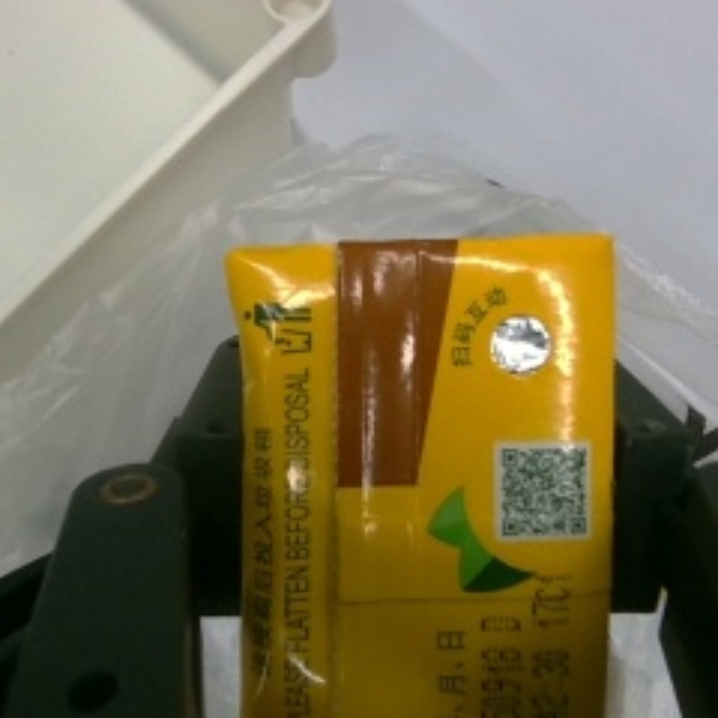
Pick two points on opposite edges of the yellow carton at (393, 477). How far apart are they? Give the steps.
Physical size: about 4.2 cm
Edges: (246, 477), (608, 477)
Size in the image = 608 - 246 = 362 px
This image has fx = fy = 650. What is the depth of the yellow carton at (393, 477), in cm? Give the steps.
Depth = focal length * physical size / size in the image = 650 * 4.2 / 362 = 7.5 cm
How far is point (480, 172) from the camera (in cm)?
24.5
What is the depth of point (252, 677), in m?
0.08
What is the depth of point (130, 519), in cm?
6.6
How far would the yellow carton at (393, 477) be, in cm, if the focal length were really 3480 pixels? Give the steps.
Depth = focal length * physical size / size in the image = 3480 * 4.2 / 362 = 40.4 cm
